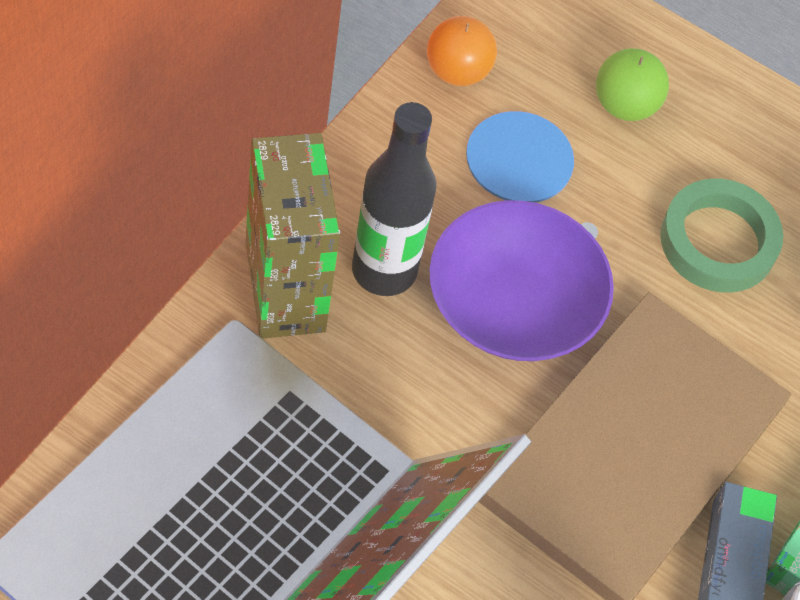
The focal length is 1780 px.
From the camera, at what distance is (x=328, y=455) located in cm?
149.2

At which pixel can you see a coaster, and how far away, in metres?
[520,157], 1.675 metres

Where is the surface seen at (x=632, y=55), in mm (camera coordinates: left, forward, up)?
(-219, 1676, 230)

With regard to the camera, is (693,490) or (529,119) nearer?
(693,490)

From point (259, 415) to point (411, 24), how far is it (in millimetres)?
1423

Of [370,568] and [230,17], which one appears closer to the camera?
[370,568]

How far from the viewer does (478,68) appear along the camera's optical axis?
5.495 ft

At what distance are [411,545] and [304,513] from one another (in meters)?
0.184

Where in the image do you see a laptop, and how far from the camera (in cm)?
(244, 494), 146.8 cm

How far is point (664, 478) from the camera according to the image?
1.501 metres

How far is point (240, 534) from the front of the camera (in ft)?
4.754

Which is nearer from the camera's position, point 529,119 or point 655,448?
point 655,448

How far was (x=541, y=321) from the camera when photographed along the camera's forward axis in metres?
1.589

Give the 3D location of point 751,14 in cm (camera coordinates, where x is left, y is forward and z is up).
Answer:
(-57.2, 290.1, 46.5)

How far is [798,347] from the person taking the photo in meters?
1.608

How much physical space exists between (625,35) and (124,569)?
737mm

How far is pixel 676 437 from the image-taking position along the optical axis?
152.2 centimetres

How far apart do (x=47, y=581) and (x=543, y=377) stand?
0.460m

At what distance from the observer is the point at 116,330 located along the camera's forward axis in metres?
2.096
